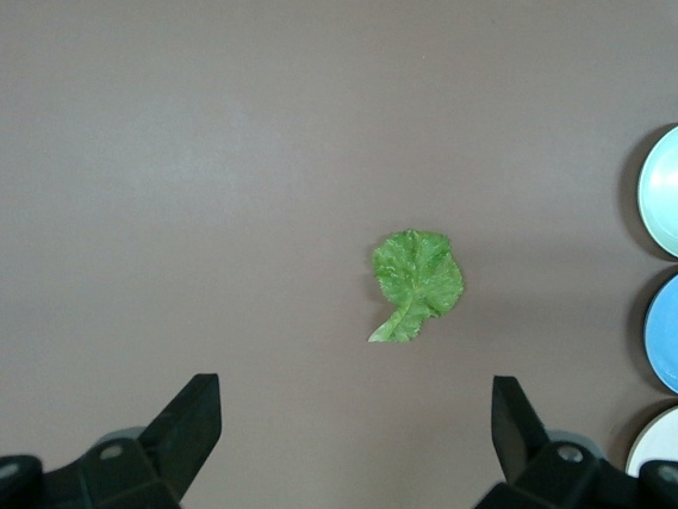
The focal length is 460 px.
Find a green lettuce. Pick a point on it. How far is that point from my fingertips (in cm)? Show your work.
Where the fingertips would meet: at (356, 402), depth ≈ 16.4 cm
Green lettuce: at (417, 271), depth ≈ 61.9 cm
Forward = object depth - fingertip depth = 61.9 - 16.4 = 45.5 cm
Right of the fingertips ≈ 5.4 cm
Down from the fingertips ≈ -0.5 cm
Total distance = √(forward² + right² + down²) = √(45.5² + 5.4² + (-0.5)²) = 45.8 cm
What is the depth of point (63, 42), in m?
0.584
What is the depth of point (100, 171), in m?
0.596
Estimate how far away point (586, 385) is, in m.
0.659
